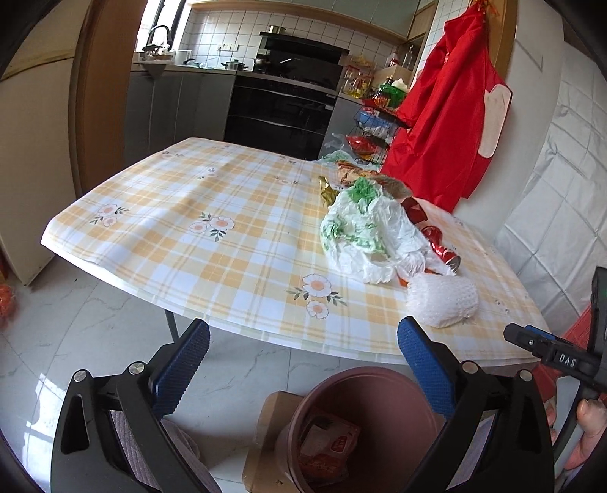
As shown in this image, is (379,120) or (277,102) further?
(277,102)

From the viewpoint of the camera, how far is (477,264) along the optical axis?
19.76 inches

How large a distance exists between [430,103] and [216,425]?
113.8cm

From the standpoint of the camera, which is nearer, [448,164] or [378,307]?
[378,307]

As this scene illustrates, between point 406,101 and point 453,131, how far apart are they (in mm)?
246

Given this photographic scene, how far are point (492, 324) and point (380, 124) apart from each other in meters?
1.366

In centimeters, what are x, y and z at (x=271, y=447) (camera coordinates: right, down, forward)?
(-6.8, 44.2, 38.8)

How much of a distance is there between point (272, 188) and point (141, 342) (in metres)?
0.625

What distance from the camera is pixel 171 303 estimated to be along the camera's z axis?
220 mm

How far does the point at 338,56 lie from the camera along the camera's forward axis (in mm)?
1718

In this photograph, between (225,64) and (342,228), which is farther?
(225,64)

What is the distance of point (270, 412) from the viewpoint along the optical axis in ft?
1.492

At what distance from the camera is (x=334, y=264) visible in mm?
337

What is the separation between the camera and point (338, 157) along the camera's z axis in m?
1.373

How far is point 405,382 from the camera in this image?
1.057 ft

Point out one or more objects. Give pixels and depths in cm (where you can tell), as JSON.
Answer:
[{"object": "oven", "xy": [281, 106], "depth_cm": 173.4}, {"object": "red apron", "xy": [448, 125], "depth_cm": 54.8}, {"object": "white foam net", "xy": [442, 303]}, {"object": "pink bin", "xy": [364, 421], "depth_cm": 39.3}, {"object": "table leg", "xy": [173, 326], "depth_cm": 47.2}, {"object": "crushed red can", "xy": [442, 250], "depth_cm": 37.8}]

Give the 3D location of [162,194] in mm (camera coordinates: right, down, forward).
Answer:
(-252, -104, 359)

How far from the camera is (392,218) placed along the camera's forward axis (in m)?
0.361
